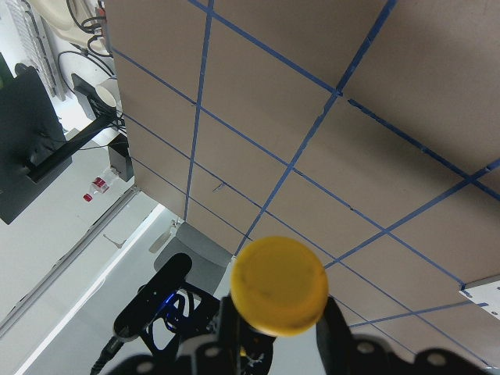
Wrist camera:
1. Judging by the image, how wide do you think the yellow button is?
3.9 centimetres.
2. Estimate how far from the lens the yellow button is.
14.7 centimetres.
